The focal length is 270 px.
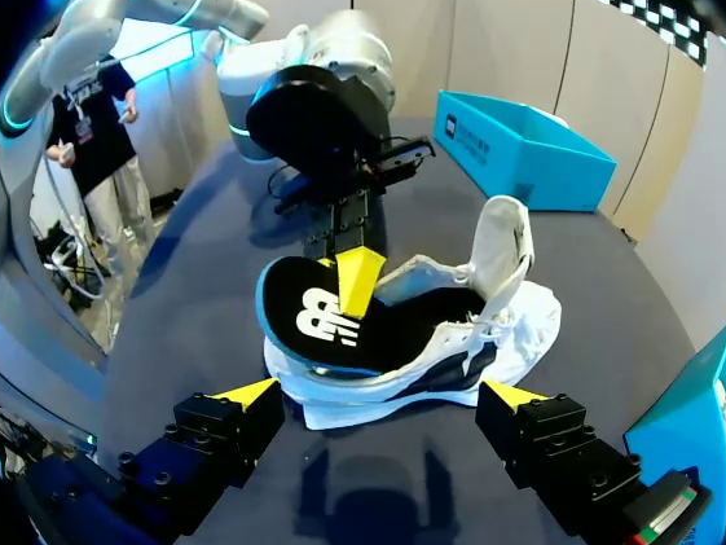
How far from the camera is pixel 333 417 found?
0.697 ft

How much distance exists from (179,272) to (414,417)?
38.1 cm

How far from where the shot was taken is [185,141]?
166.0cm

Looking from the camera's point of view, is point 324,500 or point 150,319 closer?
point 324,500

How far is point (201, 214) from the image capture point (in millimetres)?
455

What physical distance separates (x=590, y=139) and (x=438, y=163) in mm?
1849

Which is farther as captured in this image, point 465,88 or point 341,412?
point 465,88

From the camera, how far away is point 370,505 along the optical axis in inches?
6.51

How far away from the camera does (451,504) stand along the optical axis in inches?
6.29

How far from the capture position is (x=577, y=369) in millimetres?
230

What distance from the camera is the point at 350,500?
0.555ft

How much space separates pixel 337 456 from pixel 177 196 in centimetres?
253.1

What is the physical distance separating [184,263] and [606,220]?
33.71 inches

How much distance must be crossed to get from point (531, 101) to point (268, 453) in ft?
7.164

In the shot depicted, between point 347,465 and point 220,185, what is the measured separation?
22.72 inches

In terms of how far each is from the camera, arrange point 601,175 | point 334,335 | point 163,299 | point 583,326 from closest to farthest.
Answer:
point 334,335, point 583,326, point 163,299, point 601,175

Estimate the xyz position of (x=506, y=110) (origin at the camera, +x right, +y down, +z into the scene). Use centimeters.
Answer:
(40.4, -47.7, 60.7)

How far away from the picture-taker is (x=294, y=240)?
0.386 meters

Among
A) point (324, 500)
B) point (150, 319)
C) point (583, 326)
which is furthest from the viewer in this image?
point (150, 319)

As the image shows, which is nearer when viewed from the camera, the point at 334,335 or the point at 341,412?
the point at 334,335

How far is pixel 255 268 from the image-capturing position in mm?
351

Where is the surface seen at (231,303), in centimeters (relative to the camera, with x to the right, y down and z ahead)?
(-16.6, 3.7, 31.3)

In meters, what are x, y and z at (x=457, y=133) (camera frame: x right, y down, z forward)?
(0.205, -0.313, 0.527)
